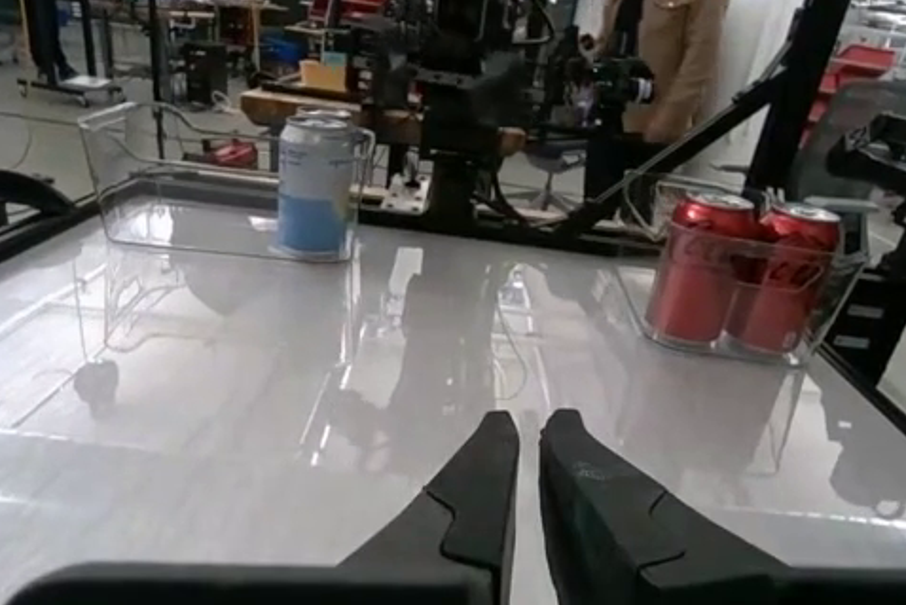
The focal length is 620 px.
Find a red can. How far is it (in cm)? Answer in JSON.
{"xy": [713, 215], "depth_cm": 48.4}
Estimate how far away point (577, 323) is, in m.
0.557
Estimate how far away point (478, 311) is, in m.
0.549
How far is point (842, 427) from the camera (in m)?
0.450
